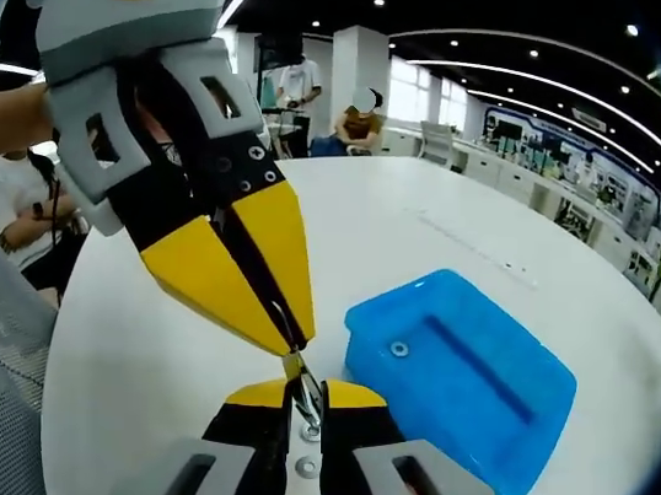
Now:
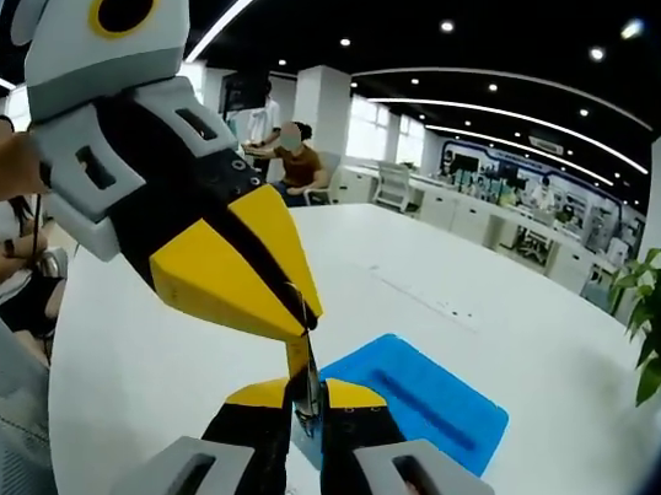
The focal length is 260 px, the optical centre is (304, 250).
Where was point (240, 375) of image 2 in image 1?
hidden
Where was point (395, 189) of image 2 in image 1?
[438, 151]
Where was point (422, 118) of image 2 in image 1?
[463, 82]
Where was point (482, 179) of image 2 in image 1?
[525, 149]
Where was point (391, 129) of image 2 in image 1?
[432, 92]
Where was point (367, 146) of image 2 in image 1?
[410, 108]
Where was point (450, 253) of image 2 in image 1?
[499, 209]
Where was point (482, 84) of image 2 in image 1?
[523, 49]
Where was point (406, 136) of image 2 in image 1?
[448, 100]
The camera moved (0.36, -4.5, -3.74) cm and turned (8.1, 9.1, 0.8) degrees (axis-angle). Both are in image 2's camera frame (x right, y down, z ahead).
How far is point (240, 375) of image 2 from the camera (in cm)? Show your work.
Same point in image 1: hidden, so can't triangulate
Depth ≈ 26.4 cm
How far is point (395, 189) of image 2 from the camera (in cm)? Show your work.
Same point in image 1: (438, 151)
Lens distortion: too large to triangulate
Depth ≈ 288.8 cm
